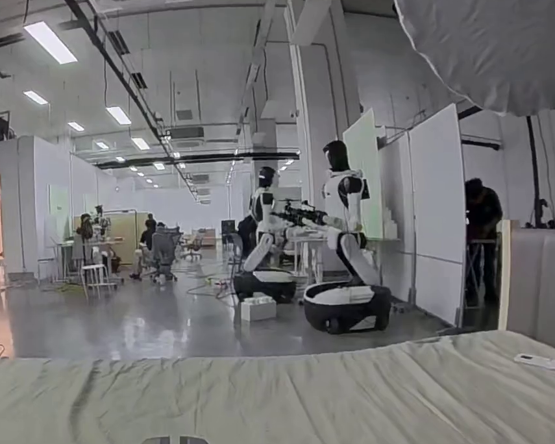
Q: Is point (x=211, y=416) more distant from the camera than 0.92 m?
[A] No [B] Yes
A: A
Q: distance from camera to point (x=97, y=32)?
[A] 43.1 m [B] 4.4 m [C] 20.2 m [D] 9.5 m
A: B
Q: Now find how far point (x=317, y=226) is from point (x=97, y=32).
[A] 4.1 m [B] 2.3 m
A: A
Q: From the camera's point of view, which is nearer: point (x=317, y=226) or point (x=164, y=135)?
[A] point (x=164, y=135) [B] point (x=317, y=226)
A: B
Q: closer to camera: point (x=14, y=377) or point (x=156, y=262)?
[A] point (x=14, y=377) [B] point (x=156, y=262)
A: A
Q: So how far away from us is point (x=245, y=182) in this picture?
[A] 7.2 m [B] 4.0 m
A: A
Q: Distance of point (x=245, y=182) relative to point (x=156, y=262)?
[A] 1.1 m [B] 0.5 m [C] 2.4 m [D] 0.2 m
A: C
